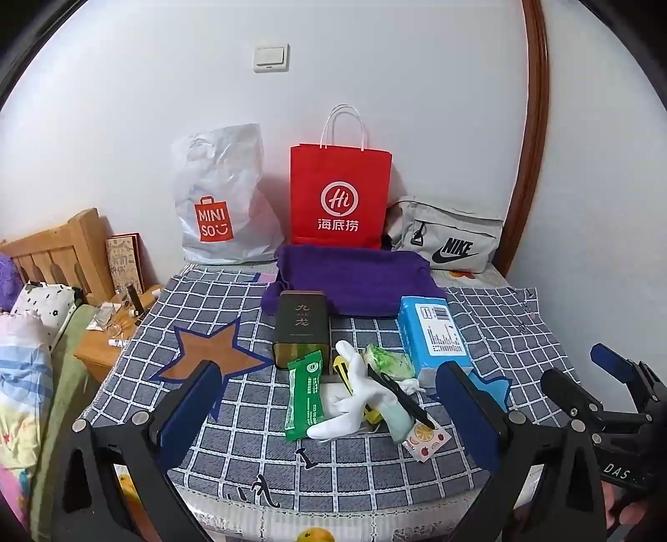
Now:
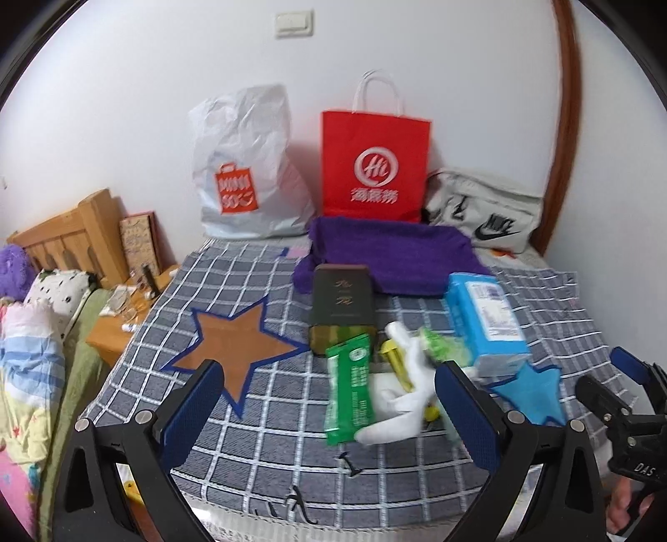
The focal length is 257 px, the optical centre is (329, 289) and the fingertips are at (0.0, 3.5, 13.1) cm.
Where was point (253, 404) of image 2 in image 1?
[226, 408]
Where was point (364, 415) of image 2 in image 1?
[314, 416]
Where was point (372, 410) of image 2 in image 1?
[322, 412]
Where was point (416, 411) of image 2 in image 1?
[353, 412]
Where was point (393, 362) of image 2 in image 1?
[342, 373]
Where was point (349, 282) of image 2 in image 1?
[308, 306]
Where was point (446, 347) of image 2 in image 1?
[390, 362]
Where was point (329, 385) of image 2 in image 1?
[289, 393]
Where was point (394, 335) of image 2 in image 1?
[342, 351]
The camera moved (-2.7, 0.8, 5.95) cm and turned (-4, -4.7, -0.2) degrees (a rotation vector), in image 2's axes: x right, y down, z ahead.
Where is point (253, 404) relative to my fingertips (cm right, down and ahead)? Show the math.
In image 1: (226, 408)
Lens distortion: too large to triangulate
Depth ≈ 26.3 cm
Right of the camera ≈ -8.7 cm
Down from the camera ≈ 13.0 cm
Offset = (right, down, depth) − fingertips = (-8.7, 13.0, 26.3) − (0.0, 3.5, 13.1) = (-8.7, 9.5, 13.2) cm
Between the fingers? no
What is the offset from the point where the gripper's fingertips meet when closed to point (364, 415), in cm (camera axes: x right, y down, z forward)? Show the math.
In image 1: (314, 416)
Lens distortion: too large to triangulate
Depth ≈ 22.5 cm
Right of the camera ≈ 3.3 cm
Down from the camera ≈ 12.1 cm
Offset = (right, down, depth) − fingertips = (3.3, 12.1, 22.5) − (0.0, 3.5, 13.1) = (3.3, 8.6, 9.4) cm
Between the fingers? no
